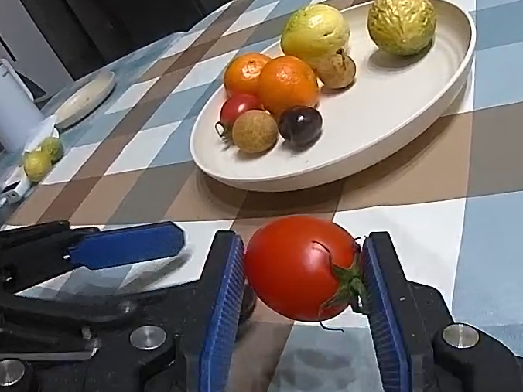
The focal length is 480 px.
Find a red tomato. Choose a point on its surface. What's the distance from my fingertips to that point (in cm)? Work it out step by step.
Where the fingertips would meet: at (304, 262), depth ≈ 12.9 cm
Red tomato: at (302, 278), depth ≈ 11.5 cm
Forward = object depth − fingertip depth = 11.5 − 12.9 = -1.4 cm
Right of the fingertips ≈ -0.1 cm
Down from the fingertips ≈ 0.0 cm
Straight-line distance = √(forward² + right² + down²) = √((-1.4)² + (-0.1)² + 0.0²) = 1.4 cm
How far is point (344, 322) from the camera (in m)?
0.19
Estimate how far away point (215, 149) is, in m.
0.34
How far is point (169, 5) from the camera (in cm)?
259.9
